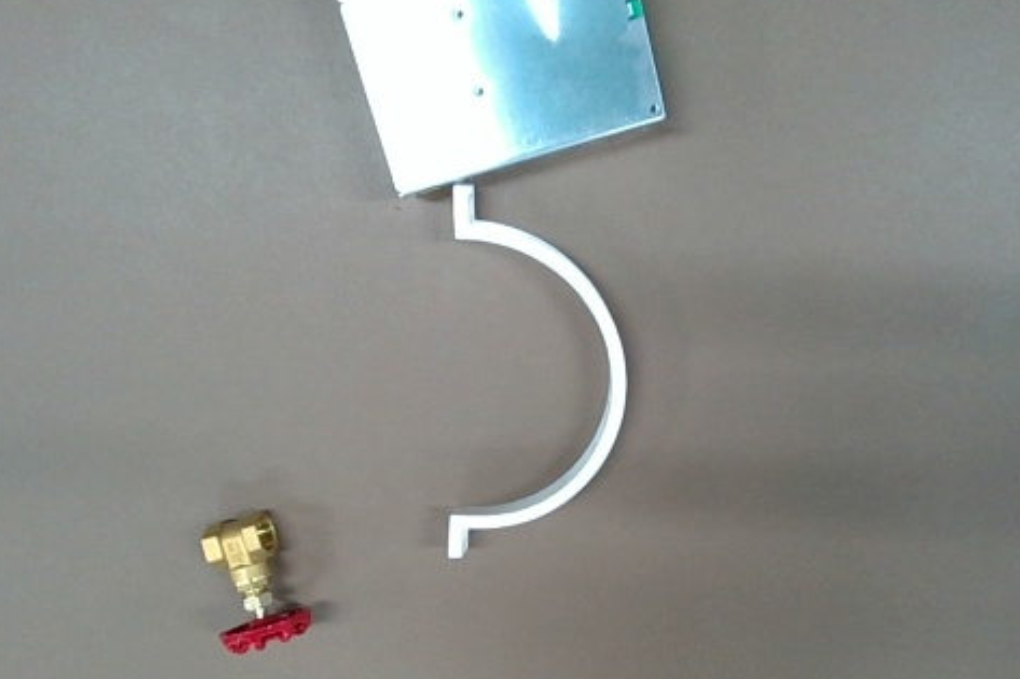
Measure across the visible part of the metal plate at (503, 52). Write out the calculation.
True size ≈ 12.9 cm
Edges: (365, 84), (642, 2)
Size in the image = √((642 − 365)² + (84 − 2)²) = 289 px
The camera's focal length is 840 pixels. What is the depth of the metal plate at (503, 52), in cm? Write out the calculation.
Distance from the camera = focal length × true size ÷ size in the image = 840 × 12.9 ÷ 289 = 37.5 cm
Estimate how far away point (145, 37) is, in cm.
41.2
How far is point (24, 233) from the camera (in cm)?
44.2
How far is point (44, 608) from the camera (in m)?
0.508
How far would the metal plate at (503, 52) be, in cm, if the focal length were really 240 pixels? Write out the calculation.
Distance from the camera = focal length × true size ÷ size in the image = 240 × 12.9 ÷ 289 = 10.7 cm
